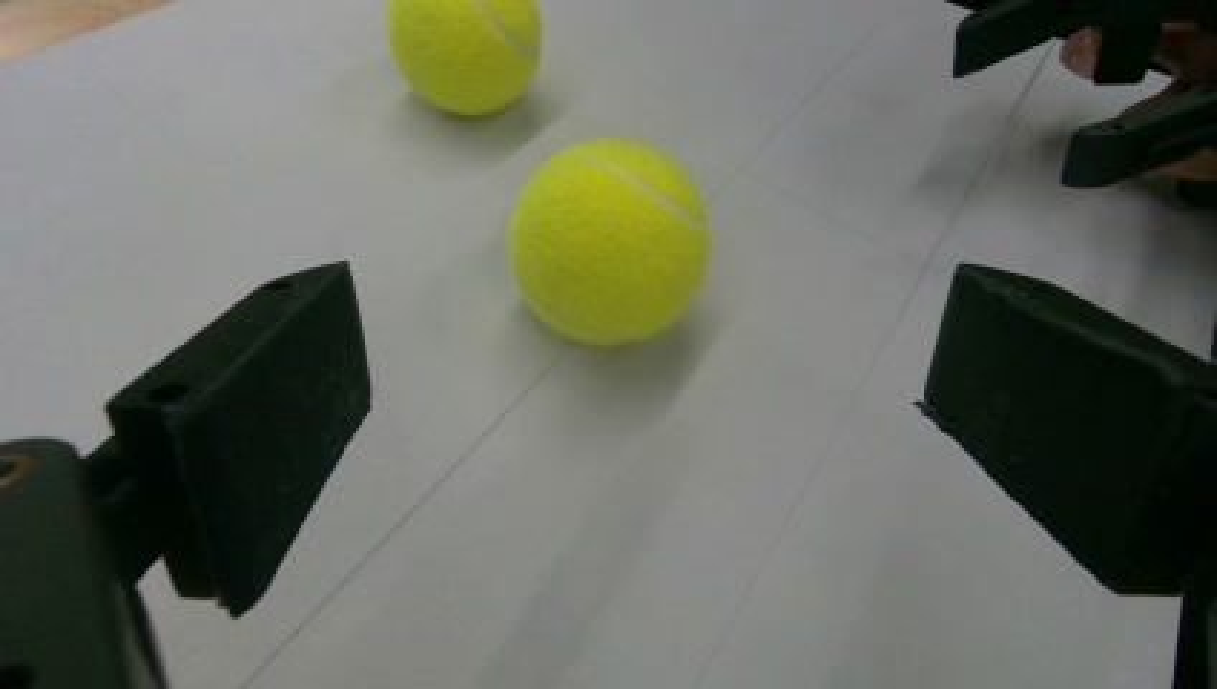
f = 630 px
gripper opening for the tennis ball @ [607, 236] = 6.2 cm.
